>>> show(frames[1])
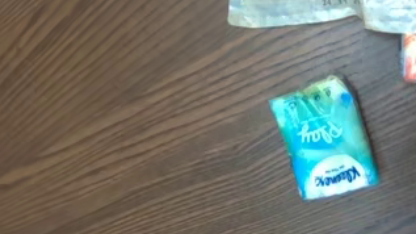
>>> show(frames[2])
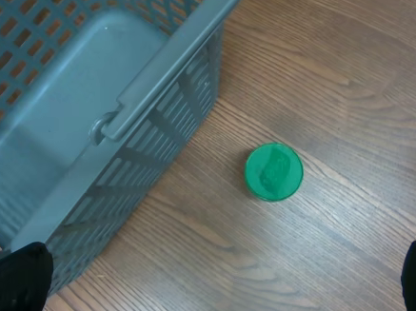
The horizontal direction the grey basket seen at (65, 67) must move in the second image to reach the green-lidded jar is right.
